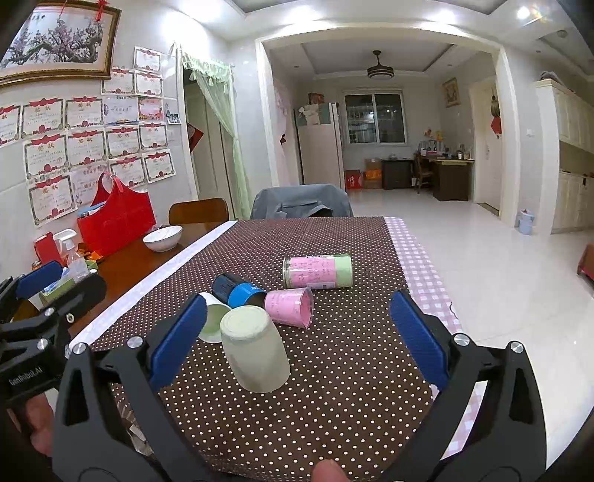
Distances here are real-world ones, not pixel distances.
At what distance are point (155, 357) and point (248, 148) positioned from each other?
2.650 m

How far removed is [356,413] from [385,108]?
543.4cm

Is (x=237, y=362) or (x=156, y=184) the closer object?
(x=237, y=362)

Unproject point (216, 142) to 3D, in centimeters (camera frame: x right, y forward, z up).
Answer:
(-93.1, 239.3, 100.5)

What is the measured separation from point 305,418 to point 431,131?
5.603 m

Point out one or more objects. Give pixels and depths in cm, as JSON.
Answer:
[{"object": "upside-down pale cup", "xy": [254, 354], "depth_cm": 22.2}]

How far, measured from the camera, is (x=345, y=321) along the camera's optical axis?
35.7 cm

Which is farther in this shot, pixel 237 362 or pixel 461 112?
pixel 461 112

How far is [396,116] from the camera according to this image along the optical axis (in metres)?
4.376

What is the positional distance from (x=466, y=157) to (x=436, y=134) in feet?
4.726

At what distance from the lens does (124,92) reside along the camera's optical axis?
2.993ft

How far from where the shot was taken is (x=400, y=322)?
0.096 m

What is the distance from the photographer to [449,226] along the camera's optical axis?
240.4cm

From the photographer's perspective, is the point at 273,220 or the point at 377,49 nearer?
the point at 273,220

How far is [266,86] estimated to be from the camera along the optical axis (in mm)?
2222

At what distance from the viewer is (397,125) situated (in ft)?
14.591

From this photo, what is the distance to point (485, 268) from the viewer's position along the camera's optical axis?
1486 millimetres

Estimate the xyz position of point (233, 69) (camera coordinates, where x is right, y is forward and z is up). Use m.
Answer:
(-0.765, 2.169, 1.905)
